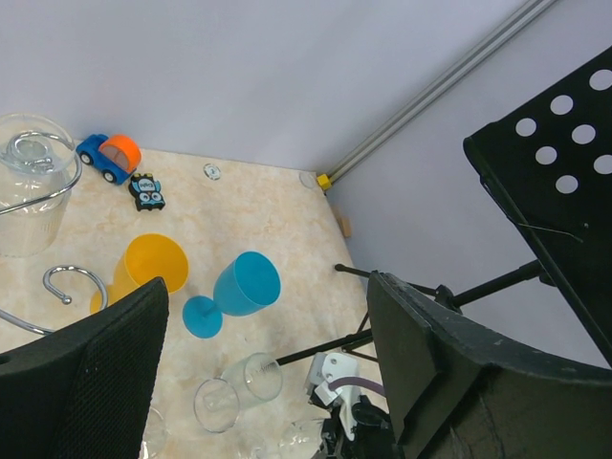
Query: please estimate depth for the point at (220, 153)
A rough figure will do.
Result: I'd say 89 centimeters.
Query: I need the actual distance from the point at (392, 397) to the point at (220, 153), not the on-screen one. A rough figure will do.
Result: 83 centimeters
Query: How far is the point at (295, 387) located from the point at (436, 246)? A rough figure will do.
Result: It comes to 45 centimeters.
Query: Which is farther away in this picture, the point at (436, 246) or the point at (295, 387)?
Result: The point at (436, 246).
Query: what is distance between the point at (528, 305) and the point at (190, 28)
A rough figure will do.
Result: Somewhere around 79 centimeters.
